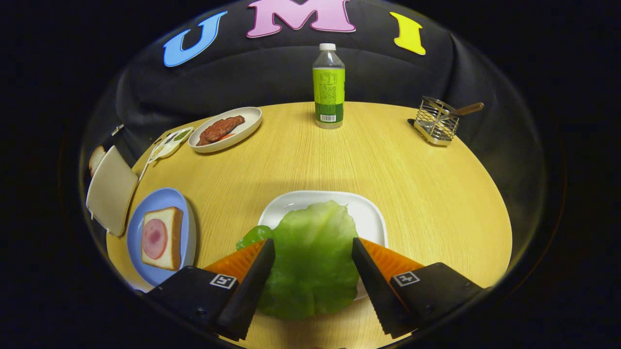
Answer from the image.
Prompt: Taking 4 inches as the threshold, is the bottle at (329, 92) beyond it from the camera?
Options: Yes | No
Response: Yes

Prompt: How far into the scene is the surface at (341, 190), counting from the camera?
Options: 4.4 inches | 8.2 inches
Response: 8.2 inches

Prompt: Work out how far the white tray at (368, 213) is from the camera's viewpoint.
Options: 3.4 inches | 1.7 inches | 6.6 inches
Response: 6.6 inches

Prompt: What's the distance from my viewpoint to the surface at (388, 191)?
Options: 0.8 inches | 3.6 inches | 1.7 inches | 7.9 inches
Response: 7.9 inches

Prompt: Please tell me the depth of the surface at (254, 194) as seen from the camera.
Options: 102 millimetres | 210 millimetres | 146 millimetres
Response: 210 millimetres

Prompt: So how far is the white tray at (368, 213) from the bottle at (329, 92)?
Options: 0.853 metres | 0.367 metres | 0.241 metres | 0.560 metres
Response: 0.241 metres

